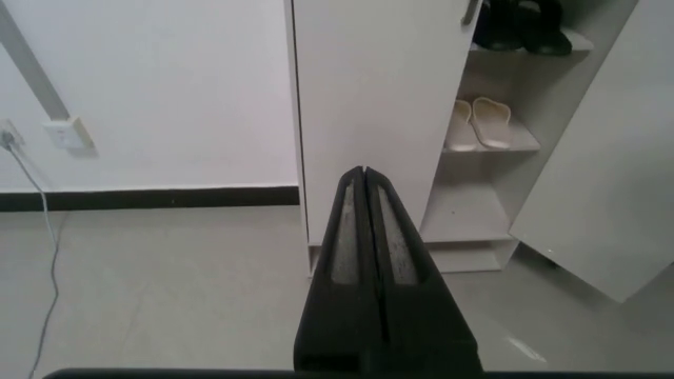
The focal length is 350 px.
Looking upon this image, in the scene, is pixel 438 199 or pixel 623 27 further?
pixel 438 199

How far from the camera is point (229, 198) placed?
1124mm

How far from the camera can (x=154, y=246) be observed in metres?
1.039

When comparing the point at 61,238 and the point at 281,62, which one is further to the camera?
the point at 61,238

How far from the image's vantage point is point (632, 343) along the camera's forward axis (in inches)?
34.93

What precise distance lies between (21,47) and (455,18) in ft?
3.085

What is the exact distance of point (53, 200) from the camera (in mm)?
1092

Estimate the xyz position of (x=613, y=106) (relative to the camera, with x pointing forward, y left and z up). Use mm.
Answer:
(616, -505, 157)

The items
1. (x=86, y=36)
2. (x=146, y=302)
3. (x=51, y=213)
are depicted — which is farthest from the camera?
(x=51, y=213)

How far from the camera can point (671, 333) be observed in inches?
35.71

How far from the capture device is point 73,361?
79.0cm

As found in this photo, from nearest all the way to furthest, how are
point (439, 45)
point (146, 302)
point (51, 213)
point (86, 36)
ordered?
1. point (439, 45)
2. point (86, 36)
3. point (146, 302)
4. point (51, 213)

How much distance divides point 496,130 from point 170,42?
2.596ft

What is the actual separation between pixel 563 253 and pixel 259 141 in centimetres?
83.7

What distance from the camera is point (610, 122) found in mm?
631

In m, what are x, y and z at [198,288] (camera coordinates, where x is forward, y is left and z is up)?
(0.951, 0.375, -0.263)

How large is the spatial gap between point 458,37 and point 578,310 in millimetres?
854

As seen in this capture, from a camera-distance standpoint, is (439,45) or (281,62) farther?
(281,62)

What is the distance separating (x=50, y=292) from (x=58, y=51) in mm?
631

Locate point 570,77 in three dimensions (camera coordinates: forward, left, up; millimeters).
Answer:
(692, -478, 236)

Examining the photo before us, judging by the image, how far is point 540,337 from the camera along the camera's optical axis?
0.894 metres

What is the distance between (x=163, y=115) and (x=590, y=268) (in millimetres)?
1123

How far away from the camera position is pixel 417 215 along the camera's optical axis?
79.5cm
